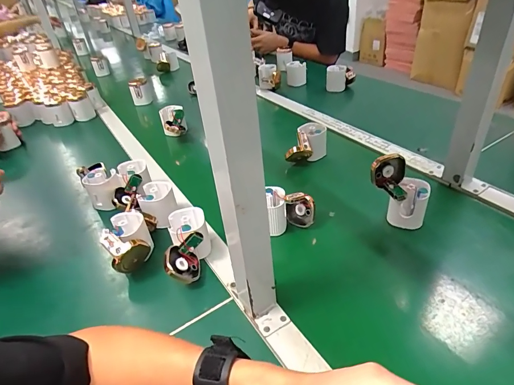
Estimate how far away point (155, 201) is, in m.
0.566
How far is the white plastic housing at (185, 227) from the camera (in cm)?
52.6
